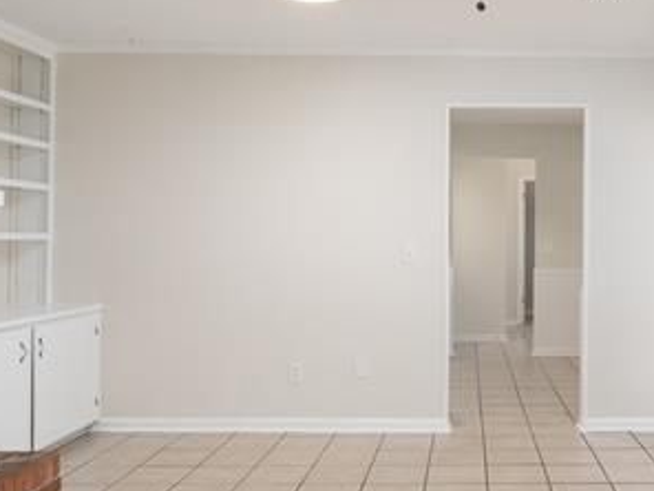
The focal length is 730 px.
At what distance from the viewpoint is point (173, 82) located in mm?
4849

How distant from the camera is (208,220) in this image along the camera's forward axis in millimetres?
4836

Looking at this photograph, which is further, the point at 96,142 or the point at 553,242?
the point at 553,242

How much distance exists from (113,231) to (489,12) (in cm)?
272

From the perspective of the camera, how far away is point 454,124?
23.1 feet

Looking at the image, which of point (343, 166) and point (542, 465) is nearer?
point (542, 465)

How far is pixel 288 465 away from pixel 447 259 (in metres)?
1.49

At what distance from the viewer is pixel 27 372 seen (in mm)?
4164

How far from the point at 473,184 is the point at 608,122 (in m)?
4.19

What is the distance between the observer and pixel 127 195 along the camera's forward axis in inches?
194

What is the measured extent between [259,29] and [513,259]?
19.5 feet

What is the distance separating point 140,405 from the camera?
492cm

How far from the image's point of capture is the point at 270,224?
476 centimetres

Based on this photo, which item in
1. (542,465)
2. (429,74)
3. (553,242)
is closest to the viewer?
(542,465)

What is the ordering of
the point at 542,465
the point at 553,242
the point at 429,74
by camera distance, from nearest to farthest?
the point at 542,465 < the point at 429,74 < the point at 553,242

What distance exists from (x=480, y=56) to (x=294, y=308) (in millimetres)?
1979

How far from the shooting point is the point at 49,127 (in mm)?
4956

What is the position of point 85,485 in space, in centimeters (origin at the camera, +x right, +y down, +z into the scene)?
(-111, 116, 393)

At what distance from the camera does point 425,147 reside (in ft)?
14.9

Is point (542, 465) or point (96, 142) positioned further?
point (96, 142)

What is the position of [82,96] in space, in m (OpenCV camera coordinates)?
(-1.45, -0.95, 4.96)

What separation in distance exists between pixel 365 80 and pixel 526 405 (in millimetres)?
2607

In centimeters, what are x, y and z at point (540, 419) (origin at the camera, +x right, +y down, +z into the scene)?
(148, 118, 481)
